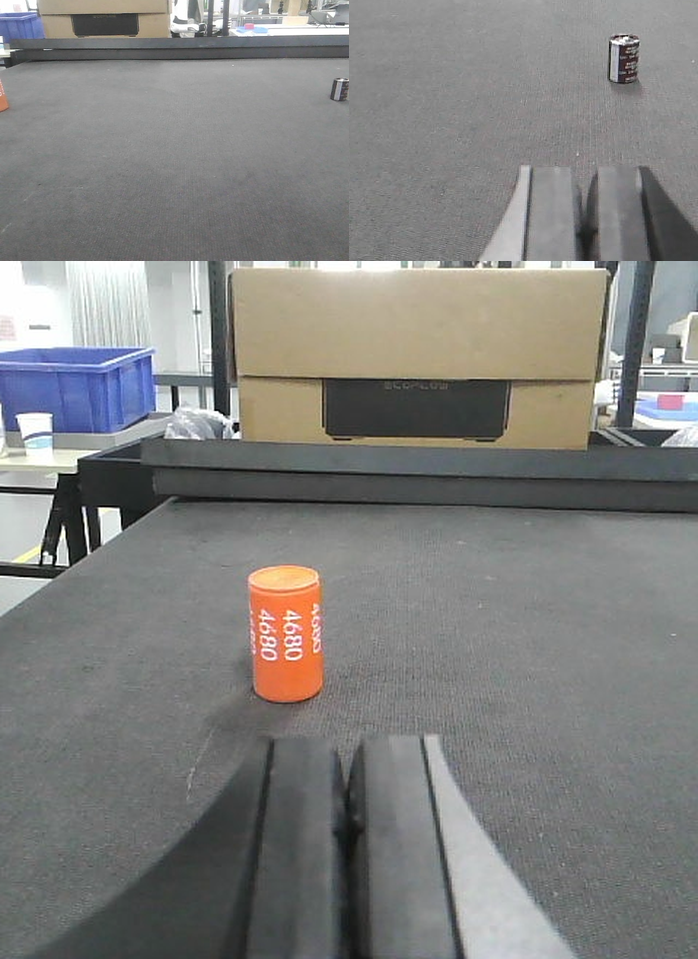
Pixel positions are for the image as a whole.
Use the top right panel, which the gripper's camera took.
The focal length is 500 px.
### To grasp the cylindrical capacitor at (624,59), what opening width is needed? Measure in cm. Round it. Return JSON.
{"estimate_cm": 3}

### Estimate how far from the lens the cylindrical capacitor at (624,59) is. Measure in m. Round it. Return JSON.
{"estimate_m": 0.48}

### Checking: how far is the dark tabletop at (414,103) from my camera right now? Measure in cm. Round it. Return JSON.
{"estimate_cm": 45}

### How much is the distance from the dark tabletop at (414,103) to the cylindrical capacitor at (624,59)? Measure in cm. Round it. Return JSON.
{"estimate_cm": 20}

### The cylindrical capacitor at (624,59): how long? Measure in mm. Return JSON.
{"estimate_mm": 48}

